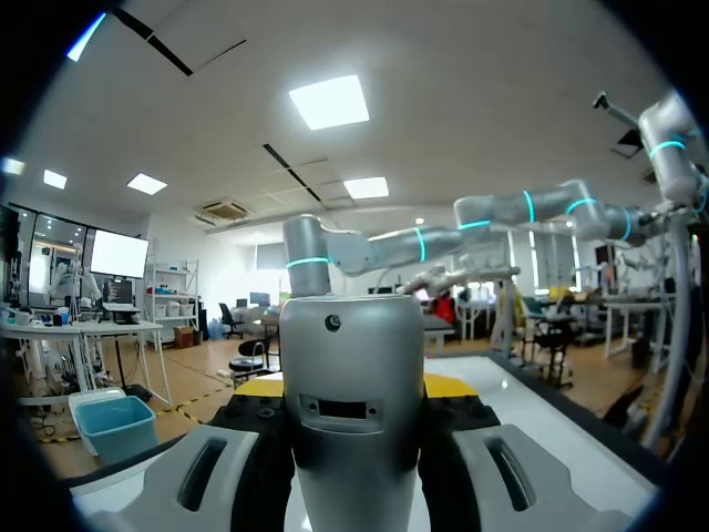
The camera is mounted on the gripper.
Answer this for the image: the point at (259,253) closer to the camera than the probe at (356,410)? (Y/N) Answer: N.
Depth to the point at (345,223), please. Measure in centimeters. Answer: Looks like 477.3 centimeters.
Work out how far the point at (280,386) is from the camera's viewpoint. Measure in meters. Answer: Roughly 0.090 meters.
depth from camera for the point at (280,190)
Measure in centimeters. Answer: Approximately 337.1 centimeters.
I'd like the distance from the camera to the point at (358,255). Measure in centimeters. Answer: About 59.2 centimeters from the camera.
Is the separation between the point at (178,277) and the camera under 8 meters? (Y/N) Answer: Y.
